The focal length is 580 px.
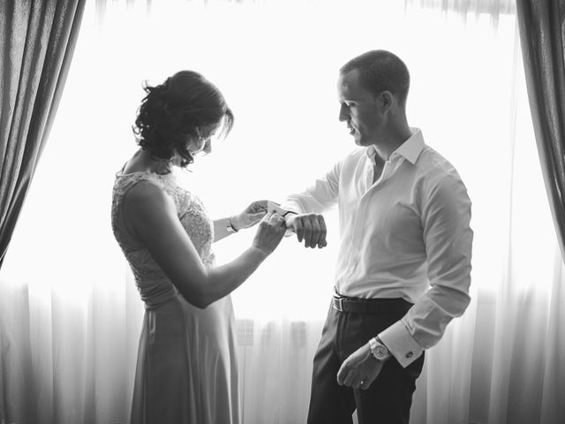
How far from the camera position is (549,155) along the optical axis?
2.75m

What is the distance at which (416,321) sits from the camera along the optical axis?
1.69 metres

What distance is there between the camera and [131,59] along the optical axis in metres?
2.67

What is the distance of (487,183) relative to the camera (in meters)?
2.83

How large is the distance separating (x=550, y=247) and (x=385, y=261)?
58.9 inches

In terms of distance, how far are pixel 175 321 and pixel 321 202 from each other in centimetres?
76

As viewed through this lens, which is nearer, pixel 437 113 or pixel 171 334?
pixel 171 334

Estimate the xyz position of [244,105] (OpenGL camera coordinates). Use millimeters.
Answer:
(-175, 495, -2721)

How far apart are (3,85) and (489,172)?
7.49 feet

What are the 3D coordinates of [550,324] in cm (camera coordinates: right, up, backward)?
(134, -56, -293)

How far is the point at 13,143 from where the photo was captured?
258 centimetres

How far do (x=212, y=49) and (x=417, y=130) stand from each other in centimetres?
118

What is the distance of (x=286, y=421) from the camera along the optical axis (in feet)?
9.50

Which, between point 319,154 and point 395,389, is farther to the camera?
point 319,154

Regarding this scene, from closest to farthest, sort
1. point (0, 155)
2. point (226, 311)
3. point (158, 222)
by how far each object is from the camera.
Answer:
1. point (158, 222)
2. point (226, 311)
3. point (0, 155)

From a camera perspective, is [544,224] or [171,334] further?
[544,224]

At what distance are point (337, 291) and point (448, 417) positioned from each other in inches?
54.9

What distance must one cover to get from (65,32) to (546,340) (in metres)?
2.73

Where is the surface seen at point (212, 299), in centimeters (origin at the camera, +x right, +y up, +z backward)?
(-19, -24, -162)

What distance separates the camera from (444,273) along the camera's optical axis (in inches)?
66.6

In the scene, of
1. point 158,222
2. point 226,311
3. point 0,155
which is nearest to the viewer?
point 158,222

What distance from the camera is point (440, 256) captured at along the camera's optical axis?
5.57 ft

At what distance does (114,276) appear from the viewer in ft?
9.10
